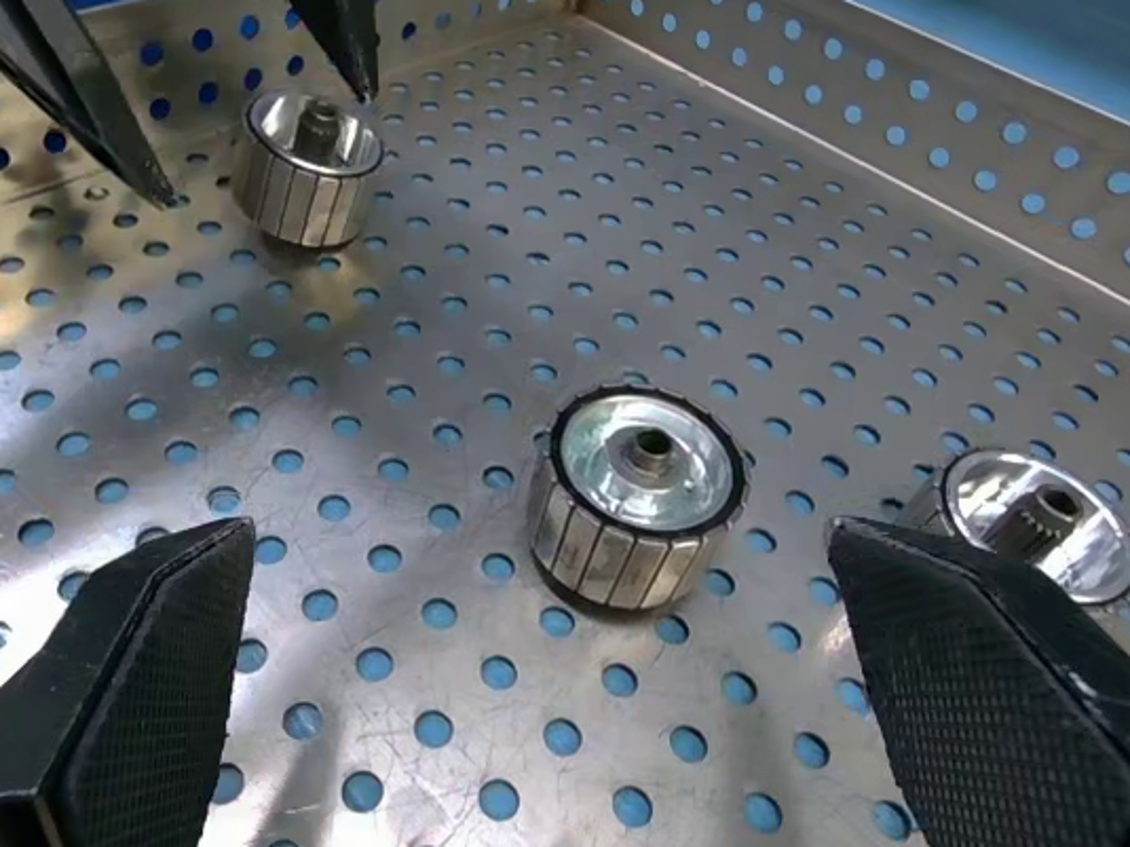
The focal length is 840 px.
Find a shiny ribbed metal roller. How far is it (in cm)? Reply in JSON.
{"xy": [641, 478], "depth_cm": 14.4}
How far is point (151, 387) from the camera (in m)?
0.184
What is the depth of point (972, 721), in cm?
7.3
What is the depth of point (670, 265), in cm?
23.2
